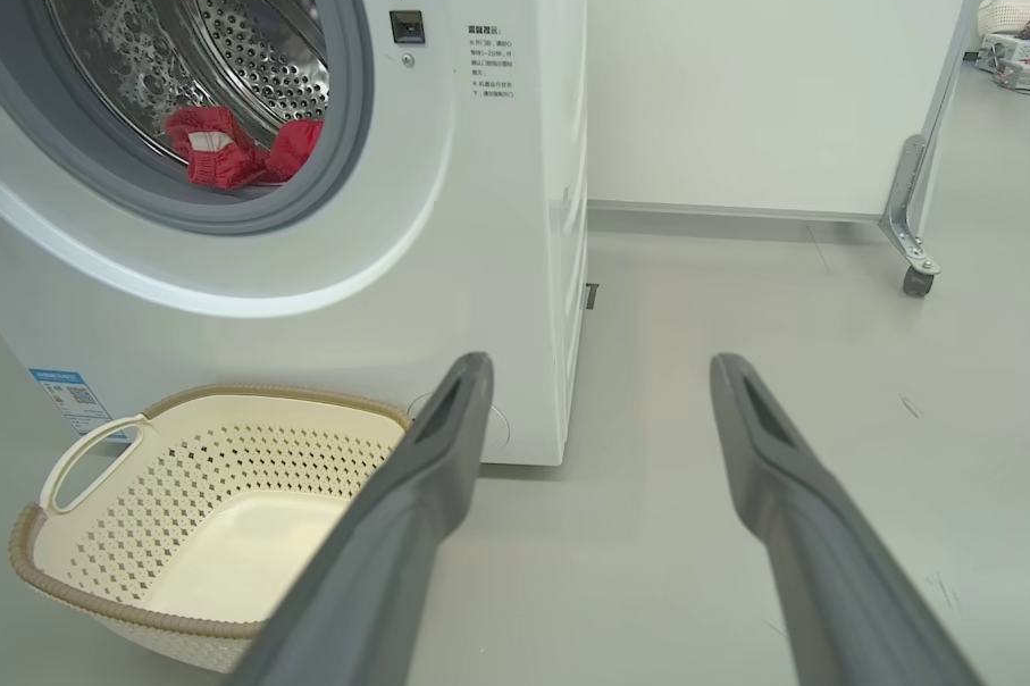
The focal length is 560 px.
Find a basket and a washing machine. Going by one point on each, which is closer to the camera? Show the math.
Basket: at (173, 553), depth ≈ 54.3 cm
Washing machine: at (66, 22), depth ≈ 46.4 cm
Compare the depths: 46.4 < 54.3
Answer: washing machine
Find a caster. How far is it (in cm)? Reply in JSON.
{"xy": [914, 281], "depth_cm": 93.8}
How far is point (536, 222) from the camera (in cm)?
44.0
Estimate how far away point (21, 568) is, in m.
0.374
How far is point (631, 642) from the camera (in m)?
0.498
